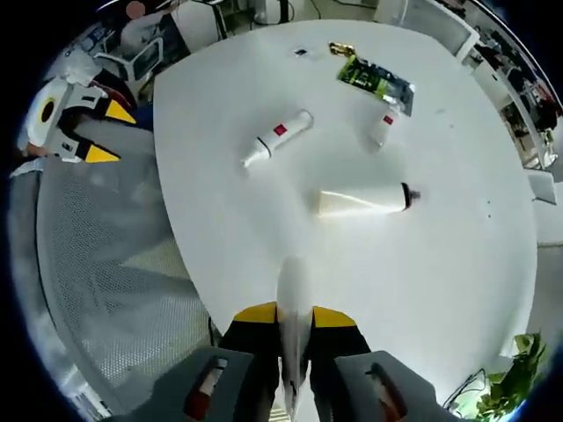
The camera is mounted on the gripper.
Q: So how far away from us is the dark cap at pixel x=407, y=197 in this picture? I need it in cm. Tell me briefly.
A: Close to 20.8 centimeters.
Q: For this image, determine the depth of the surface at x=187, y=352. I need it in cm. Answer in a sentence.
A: I'd estimate 17.9 centimeters.
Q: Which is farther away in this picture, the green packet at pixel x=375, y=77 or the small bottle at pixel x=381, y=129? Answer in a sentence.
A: The green packet lies farther out.
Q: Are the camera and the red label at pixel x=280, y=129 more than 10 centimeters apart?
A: Yes.
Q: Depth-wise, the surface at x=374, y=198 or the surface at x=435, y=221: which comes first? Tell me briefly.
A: The surface at x=374, y=198, it seems.
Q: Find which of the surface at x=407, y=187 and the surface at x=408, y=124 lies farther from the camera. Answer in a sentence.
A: That's the surface at x=408, y=124.
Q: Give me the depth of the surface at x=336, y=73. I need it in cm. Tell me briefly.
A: Depth: 27.0 centimeters.
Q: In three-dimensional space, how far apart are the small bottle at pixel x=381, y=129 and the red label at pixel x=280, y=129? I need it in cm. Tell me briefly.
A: About 15.0 centimeters.
